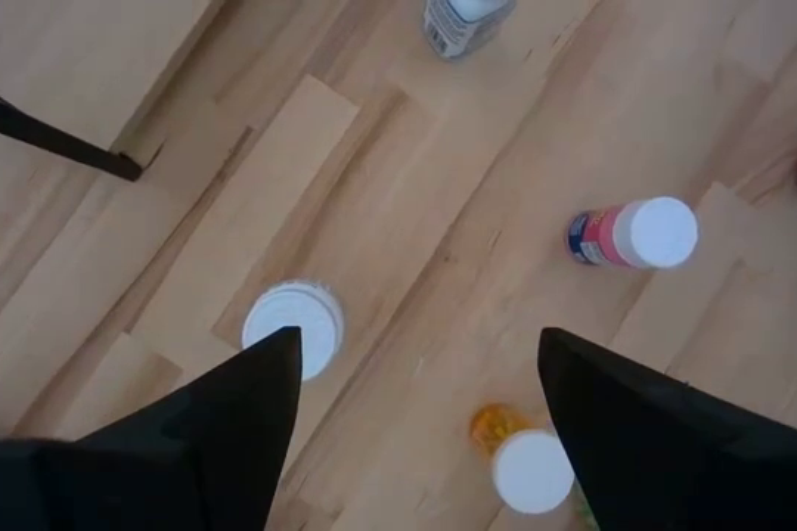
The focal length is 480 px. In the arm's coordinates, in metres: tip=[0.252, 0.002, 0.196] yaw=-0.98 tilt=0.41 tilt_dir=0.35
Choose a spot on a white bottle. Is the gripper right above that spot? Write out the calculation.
White bottle: pixel (458, 37)
Where the gripper would land: (368, 313)
Error right in the image ≈ 0.052 m
Error up in the image ≈ 0.170 m
Image right, in the arm's axes = (cos(yaw), sin(yaw)) = (cos(-0.98), sin(-0.98)) = (0.557, -0.830)
Image up, in the arm's axes = (-sin(yaw), cos(yaw)) = (0.830, 0.557)
Move = error right × image right + error up × image up = 0.052 × (0.557, -0.830) + 0.170 × (0.830, 0.557) = (0.170, 0.052) m
Target = tip + move = (0.252, 0.002) + (0.170, 0.052) = (0.422, 0.054) m
Distance to move = √(0.170² + 0.052²) = 0.178 m
Lined up (within 0.02 m)? 0.178 ≥ 0.02, so no
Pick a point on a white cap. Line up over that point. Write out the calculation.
White cap: pixel (297, 303)
Where the gripper would land: (368, 313)
Error right in the image ≈ -0.039 m
Error up in the image ≈ 0.010 m
Image right, in the arm's axes = (cos(yaw), sin(yaw)) = (cos(-0.98), sin(-0.98)) = (0.557, -0.830)
Image up, in the arm's axes = (-sin(yaw), cos(yaw)) = (0.830, 0.557)
Move = error right × image right + error up × image up = -0.039 × (0.557, -0.830) + 0.010 × (0.830, 0.557) = (-0.013, 0.038) m
Target = tip + move = (0.252, 0.002) + (-0.013, 0.038) = (0.239, 0.040) m
Distance to move = √((-0.013)² + 0.038²) = 0.040 m
Lined up to begin with (within 0.02 m)? 0.040 ≥ 0.02, so no
